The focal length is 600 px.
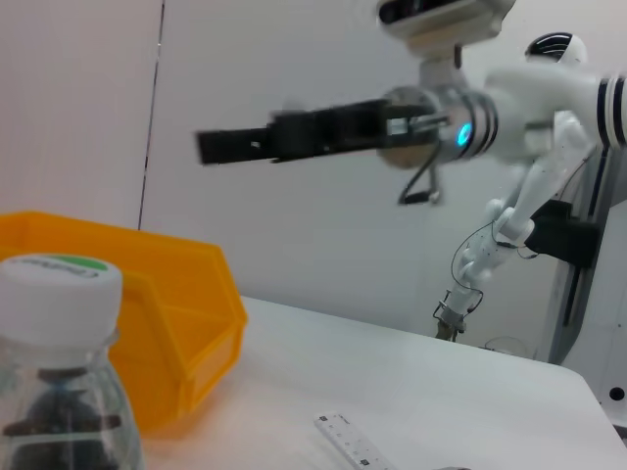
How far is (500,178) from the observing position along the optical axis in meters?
2.329

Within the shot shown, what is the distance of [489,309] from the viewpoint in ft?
7.419

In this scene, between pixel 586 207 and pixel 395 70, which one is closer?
pixel 395 70

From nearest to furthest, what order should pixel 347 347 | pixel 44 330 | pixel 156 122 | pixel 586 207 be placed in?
pixel 44 330 → pixel 347 347 → pixel 156 122 → pixel 586 207

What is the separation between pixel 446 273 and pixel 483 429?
192.6 cm

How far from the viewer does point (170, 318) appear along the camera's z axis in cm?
50.3

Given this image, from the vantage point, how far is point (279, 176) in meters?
0.805

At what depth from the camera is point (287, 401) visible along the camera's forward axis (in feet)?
1.656

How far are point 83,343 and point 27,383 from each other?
0.017 metres

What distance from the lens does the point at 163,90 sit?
2.636ft

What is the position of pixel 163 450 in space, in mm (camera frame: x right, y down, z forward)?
(-96, 143, 404)

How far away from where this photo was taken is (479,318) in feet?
7.458

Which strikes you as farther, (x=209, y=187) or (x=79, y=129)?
(x=209, y=187)

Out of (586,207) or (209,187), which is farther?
(586,207)

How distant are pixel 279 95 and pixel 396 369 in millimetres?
386

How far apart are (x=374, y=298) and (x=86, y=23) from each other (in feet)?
1.588

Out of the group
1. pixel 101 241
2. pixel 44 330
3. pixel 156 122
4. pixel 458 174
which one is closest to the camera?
pixel 44 330

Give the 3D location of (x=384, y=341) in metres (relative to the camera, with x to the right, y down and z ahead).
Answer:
(0.092, 0.122, 0.705)

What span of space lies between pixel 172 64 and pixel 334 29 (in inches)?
8.56

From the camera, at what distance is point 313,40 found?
76.7 centimetres

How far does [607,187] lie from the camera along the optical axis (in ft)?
6.019

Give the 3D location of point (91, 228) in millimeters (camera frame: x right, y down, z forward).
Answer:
(-180, -8, 503)

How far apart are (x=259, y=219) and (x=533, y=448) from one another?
0.455 meters
